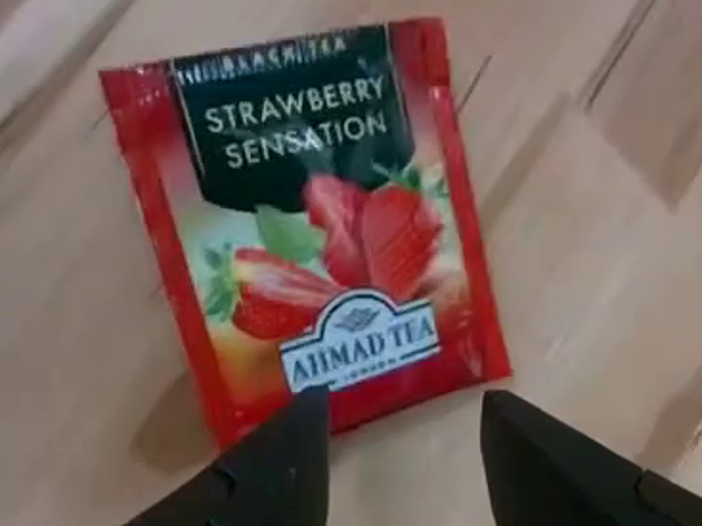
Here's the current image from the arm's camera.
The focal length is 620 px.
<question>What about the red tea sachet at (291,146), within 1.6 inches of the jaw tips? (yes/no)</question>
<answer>No</answer>
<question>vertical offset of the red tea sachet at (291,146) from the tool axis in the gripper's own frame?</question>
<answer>Up: 1.8 inches</answer>
